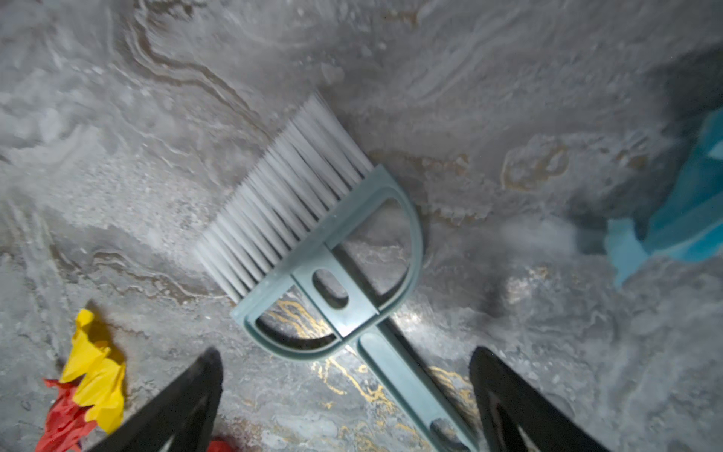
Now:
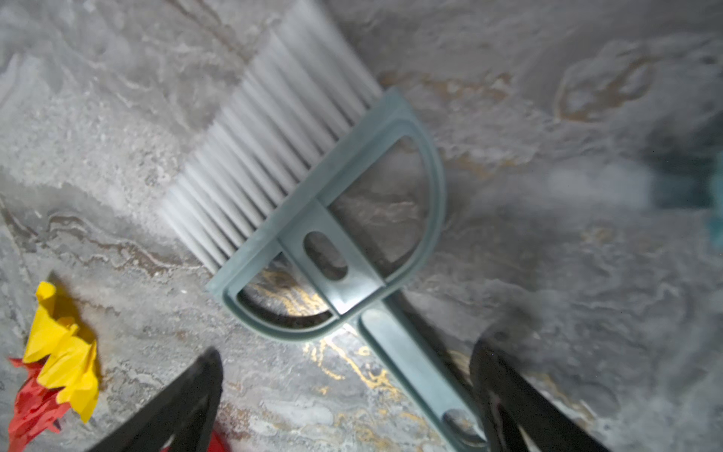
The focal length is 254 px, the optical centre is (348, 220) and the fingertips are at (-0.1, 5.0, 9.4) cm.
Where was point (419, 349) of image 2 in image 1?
[409, 367]
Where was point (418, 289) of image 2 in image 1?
[405, 315]
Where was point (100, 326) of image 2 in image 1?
[129, 348]
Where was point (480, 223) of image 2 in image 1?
[452, 263]
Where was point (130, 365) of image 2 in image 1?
[154, 385]
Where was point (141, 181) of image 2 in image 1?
[177, 225]
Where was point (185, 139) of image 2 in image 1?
[216, 193]
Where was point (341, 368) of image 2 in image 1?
[343, 384]
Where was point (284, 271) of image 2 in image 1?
[296, 300]
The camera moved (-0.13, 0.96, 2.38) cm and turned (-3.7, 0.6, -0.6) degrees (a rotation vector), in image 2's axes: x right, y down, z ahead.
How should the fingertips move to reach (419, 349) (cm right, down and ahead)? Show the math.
Match in image 1: (409, 367)
Lens distortion: small
With the camera's turn undone = (409, 367) rotated by (3.7, -0.6, 0.6) degrees = (403, 346)
Parallax in x = 403 - 419 = -16 px
Pixels from centre = 403 - 348 = 55 px
Depth = (focal length · move right - pixels from centre · move ahead) / parallax = (254 · (-0.13) - 55 · 2.38) / (-16) = (-33.02 - 130.9) / (-16) = -163.92 / (-16) = 10.2 cm
Right of the camera ≈ 2.9 cm
Down from the camera ≈ 4.9 cm
Offset = (right, down, depth) - fingertips = (2.9, 4.9, 10.2) - (-0.1, 5.0, 9.4) = (3.0, -0.1, 0.8) cm
Between the fingers? maybe
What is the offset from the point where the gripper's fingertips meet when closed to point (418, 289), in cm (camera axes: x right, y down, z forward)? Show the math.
Match in image 1: (405, 315)
Lens distortion: small
With the camera's turn undone = (405, 315) rotated by (3.7, -0.6, 0.6) degrees = (400, 297)
Parallax in x = 400 - 418 = -18 px
Pixels from centre = 400 - 348 = 52 px
Depth = (focal length · move right - pixels from centre · move ahead) / parallax = (254 · (-0.13) - 52 · 2.38) / (-18) = (-33.02 - 123.76) / (-18) = -156.78 / (-18) = 8.7 cm
Right of the camera ≈ 2.4 cm
Down from the camera ≈ 2.2 cm
Offset = (right, down, depth) - fingertips = (2.4, 2.2, 8.7) - (-0.1, 5.0, 9.4) = (2.5, -2.8, -0.7) cm
Between the fingers? no
